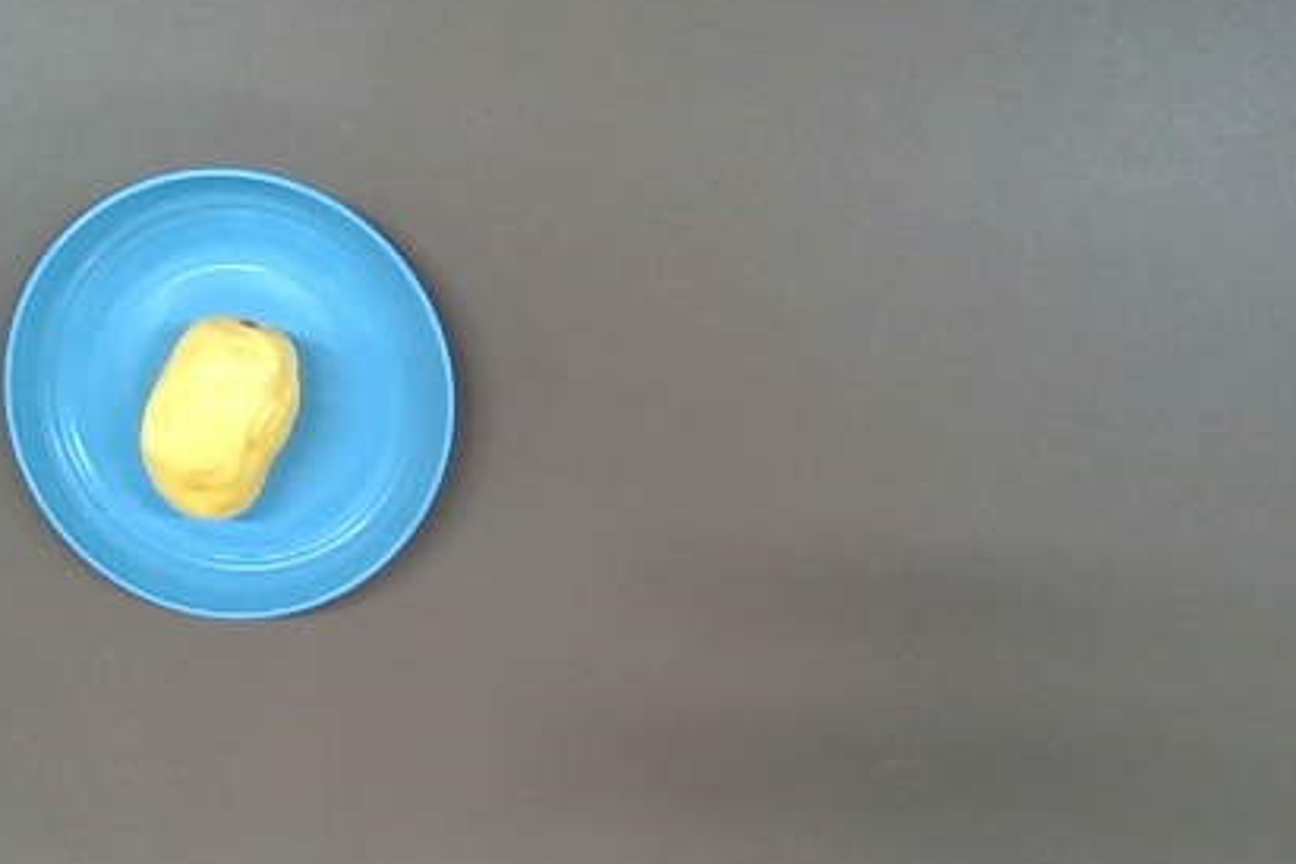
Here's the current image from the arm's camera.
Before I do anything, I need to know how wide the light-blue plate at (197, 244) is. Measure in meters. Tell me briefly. The light-blue plate at (197, 244) measures 0.20 meters across.
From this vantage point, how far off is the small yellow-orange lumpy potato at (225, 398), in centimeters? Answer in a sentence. Seen from the camera, the small yellow-orange lumpy potato at (225, 398) lies at a depth of 51 centimeters.
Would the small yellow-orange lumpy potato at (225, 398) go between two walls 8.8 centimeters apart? yes
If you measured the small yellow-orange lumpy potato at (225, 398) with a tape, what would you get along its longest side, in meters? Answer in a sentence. In real life, the small yellow-orange lumpy potato at (225, 398) is about 0.09 meters long.
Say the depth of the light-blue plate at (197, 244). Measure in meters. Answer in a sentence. The light-blue plate at (197, 244) appears at a camera distance of 0.54 meters.
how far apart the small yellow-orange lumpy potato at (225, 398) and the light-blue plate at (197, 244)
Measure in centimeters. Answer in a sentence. As the crow flies, the small yellow-orange lumpy potato at (225, 398) to the light-blue plate at (197, 244) is 8 centimeters.
